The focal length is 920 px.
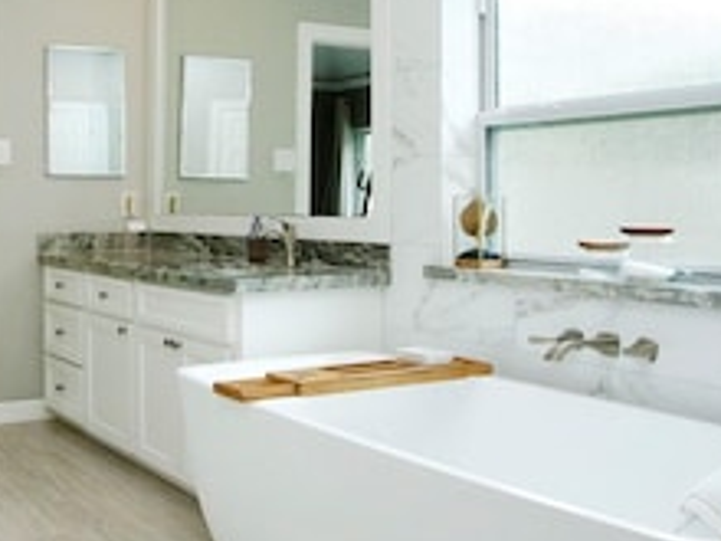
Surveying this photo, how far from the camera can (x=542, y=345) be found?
2.73 metres

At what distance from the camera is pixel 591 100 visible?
278 cm

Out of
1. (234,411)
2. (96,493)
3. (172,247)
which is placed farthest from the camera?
(172,247)

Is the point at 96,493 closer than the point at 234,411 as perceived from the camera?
No

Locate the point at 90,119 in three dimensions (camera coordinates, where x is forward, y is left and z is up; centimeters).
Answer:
(441, 138, 76)

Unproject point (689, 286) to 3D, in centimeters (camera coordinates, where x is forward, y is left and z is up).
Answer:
(240, -76, -3)

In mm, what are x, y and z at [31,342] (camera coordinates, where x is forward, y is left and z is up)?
(4311, 1624, -354)

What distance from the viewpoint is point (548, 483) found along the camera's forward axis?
8.13 feet

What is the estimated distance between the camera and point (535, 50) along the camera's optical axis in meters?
2.99

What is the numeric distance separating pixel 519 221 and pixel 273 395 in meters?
1.09

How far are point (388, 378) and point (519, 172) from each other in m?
0.88

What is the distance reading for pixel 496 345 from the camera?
2.87 metres

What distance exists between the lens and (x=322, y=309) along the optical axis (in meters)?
3.15

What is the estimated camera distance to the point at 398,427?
259cm

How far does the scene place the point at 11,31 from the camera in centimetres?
414

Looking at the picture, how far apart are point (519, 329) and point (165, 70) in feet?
8.07

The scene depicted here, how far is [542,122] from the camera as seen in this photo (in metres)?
2.96

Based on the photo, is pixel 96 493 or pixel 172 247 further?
pixel 172 247

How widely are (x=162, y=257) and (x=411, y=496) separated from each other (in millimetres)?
2482

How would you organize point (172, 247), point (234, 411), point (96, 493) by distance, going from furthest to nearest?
1. point (172, 247)
2. point (96, 493)
3. point (234, 411)

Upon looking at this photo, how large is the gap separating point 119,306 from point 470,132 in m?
1.53

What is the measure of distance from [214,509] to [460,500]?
3.22 feet
